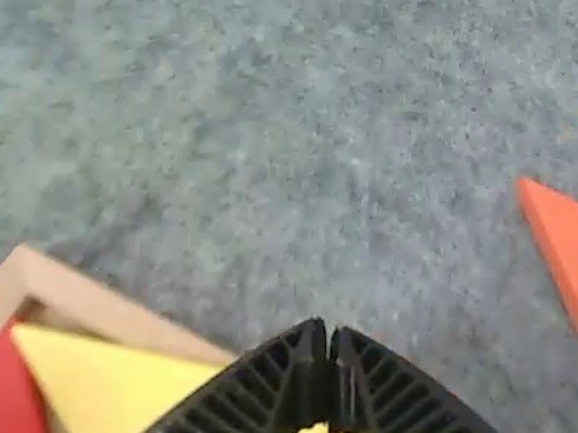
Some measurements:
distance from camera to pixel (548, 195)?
18.9 cm
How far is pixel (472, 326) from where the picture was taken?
18.5 cm
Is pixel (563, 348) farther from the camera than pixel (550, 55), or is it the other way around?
Pixel (550, 55)
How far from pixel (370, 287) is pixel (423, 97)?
6.4 cm
